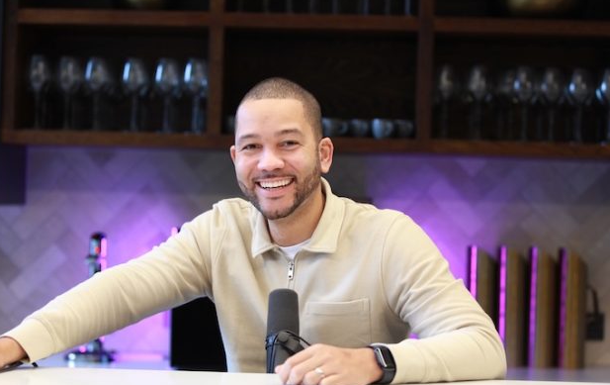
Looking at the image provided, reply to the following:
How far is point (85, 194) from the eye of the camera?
20.5ft

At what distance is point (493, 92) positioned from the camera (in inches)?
222

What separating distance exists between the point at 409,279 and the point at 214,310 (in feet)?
6.97

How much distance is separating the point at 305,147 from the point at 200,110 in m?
2.09

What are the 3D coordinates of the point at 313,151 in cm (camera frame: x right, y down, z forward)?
(2, -7, 374)

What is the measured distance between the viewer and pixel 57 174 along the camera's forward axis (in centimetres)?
623

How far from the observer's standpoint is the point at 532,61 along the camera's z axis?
6085mm

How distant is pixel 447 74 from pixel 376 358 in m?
2.80

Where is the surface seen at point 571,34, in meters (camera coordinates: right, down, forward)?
(0.73, -0.44, 5.57)

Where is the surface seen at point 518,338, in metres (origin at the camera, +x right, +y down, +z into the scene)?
(0.61, 0.42, 5.79)

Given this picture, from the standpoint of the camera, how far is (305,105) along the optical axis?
3732 millimetres

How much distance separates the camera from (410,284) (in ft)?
11.7

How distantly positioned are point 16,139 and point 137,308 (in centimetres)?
199

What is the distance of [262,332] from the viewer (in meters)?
3.82

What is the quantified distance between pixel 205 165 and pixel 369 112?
1.77 ft

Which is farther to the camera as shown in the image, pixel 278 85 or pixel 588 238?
pixel 588 238

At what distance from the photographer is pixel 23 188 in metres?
6.18

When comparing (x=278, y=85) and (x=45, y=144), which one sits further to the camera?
(x=45, y=144)

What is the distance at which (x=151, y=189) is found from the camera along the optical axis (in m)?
6.21

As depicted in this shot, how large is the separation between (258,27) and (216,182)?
731 mm

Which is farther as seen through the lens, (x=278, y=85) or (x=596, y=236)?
(x=596, y=236)
